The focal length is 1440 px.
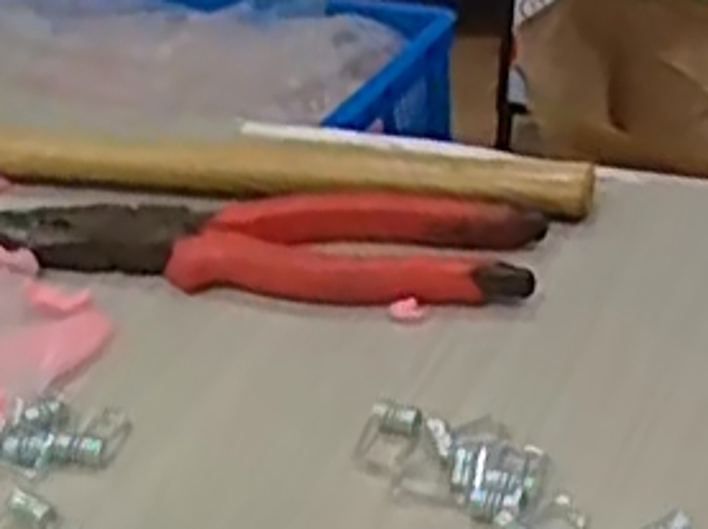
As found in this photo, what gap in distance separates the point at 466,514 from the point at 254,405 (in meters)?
0.08

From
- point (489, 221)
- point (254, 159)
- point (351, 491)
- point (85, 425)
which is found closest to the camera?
point (351, 491)

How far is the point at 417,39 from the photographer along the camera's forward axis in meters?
1.55

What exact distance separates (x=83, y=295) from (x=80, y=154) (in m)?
0.10

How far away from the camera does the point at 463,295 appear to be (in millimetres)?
440

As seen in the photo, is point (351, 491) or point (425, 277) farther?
point (425, 277)

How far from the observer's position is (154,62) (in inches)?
63.66

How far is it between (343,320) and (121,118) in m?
1.14

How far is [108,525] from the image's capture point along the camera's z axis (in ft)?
1.25

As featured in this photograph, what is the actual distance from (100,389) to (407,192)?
12.1 centimetres

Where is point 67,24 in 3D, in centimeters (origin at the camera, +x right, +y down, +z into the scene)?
(-34.2, -28.7, 174.6)

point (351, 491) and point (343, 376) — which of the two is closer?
point (351, 491)

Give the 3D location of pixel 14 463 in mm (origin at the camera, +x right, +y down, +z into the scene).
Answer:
(-93, 55, 399)

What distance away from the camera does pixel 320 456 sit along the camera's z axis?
0.39 metres

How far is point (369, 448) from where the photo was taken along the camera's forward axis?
1.273ft

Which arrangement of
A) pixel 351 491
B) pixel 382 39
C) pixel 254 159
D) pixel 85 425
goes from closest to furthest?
pixel 351 491
pixel 85 425
pixel 254 159
pixel 382 39

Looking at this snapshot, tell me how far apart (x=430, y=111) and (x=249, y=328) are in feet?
3.55

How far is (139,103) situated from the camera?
1.55 meters

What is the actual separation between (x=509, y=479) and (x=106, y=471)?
0.368ft

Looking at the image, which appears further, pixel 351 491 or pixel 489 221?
pixel 489 221

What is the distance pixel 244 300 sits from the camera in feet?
1.50

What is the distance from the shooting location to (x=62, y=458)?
397mm

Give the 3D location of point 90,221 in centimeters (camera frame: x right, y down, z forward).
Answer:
(-8.9, -1.5, 49.5)
